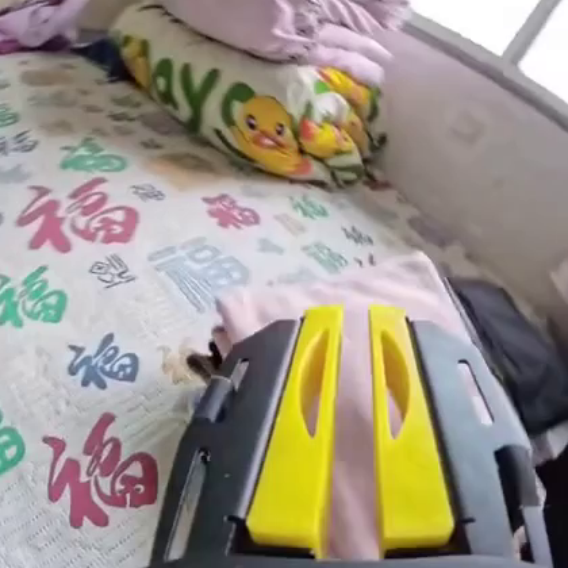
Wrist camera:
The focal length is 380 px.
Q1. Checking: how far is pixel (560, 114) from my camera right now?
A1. 0.867 m

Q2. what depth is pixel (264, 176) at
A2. 1.016 m

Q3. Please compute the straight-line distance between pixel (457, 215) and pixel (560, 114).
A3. 0.476 m

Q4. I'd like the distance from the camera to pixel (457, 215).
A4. 1.173 m

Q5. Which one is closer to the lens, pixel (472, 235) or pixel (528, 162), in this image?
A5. Pixel (528, 162)

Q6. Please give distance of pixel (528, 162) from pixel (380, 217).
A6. 0.500 m

